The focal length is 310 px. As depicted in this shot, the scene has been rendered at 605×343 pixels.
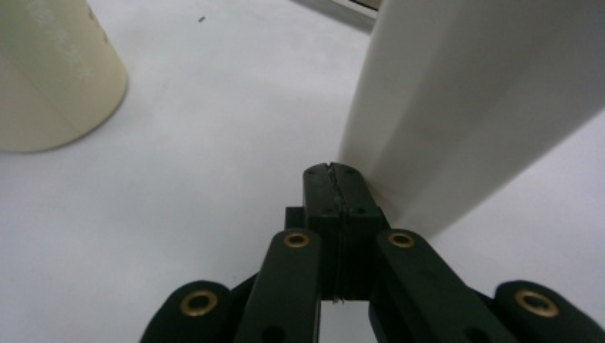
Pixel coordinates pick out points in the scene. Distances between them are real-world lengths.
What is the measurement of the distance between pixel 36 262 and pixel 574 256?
0.235 metres

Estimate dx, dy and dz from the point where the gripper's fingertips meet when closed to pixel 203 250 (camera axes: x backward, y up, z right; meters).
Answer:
(-0.022, -0.028, -0.052)

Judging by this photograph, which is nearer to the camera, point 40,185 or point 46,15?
point 46,15

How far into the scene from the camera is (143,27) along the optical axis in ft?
0.665

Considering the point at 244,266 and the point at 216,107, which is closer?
the point at 244,266

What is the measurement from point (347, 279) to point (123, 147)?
13.5cm

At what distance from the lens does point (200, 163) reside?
155mm

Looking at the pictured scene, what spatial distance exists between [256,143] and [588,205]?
168 mm

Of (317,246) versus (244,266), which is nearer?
(317,246)

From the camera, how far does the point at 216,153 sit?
0.158 m

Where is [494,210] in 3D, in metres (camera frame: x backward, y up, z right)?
(-0.148, -0.019, 0.093)

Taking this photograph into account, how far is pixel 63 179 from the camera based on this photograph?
148 mm

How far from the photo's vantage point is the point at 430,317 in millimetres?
50

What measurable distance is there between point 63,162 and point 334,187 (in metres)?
0.141

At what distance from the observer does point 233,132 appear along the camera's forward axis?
165mm

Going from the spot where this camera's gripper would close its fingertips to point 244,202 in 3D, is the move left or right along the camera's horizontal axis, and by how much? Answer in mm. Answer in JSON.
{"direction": "left", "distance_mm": 36}

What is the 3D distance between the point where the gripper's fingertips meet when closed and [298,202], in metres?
0.037

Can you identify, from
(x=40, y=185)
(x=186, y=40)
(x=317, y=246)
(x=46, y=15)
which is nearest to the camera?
(x=317, y=246)

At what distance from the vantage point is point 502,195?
0.500ft

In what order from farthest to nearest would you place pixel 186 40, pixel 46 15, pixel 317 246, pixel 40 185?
pixel 186 40, pixel 40 185, pixel 46 15, pixel 317 246

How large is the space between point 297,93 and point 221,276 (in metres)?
0.106

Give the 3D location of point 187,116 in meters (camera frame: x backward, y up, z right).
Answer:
(-0.169, 0.030, -0.062)

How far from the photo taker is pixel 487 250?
5.47 inches

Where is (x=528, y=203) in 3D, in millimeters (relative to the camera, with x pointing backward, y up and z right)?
(-151, -16, 111)

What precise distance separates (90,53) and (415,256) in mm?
162

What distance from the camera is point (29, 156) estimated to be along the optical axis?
15.4 centimetres

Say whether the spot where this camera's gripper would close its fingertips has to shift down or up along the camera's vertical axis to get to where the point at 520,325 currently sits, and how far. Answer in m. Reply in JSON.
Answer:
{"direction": "down", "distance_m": 0.019}
